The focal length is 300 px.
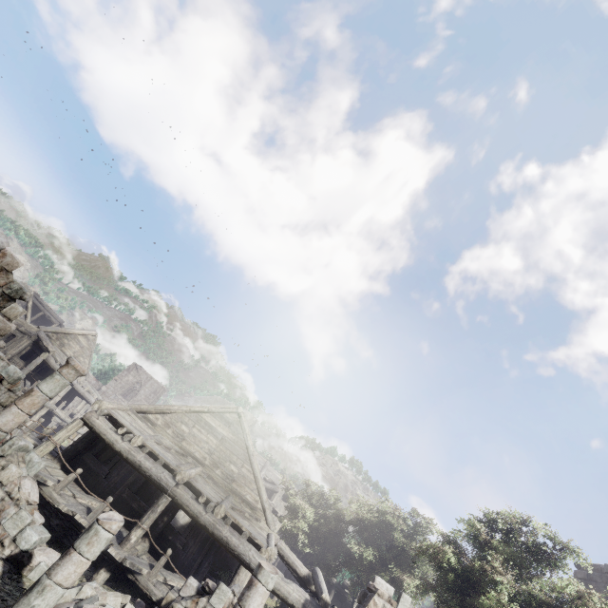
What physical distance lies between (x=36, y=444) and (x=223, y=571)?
15.3 m

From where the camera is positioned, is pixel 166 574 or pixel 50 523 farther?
pixel 50 523

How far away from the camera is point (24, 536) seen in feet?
25.8

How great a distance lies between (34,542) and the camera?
311 inches

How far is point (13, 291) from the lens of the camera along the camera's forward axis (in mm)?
7957

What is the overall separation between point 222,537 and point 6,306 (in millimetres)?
9859

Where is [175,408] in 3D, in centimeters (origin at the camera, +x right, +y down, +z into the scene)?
(-627, 511, 1480)

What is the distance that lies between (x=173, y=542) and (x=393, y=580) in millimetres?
14840

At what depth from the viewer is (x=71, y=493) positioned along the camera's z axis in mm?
10570

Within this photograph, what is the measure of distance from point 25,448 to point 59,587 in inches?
200

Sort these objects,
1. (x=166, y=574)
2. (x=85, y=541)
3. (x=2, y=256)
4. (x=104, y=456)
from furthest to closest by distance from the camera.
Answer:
(x=104, y=456)
(x=166, y=574)
(x=2, y=256)
(x=85, y=541)

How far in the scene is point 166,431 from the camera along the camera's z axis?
14312 millimetres

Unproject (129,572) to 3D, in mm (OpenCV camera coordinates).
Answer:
(-5443, 8380, 9492)

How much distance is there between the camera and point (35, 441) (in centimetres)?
1291

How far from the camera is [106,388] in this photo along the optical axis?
1591 inches

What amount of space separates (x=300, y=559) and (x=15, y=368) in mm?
24210

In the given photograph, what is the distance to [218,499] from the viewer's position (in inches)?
466

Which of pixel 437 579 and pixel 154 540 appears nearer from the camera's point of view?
pixel 154 540

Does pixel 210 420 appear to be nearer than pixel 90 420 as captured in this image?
No

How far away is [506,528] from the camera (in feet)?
38.9

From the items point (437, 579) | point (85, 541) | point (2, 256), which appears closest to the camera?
point (85, 541)

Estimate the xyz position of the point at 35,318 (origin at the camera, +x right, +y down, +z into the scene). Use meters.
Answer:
(-36.80, 2.02, 41.69)

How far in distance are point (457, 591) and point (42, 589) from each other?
462 inches
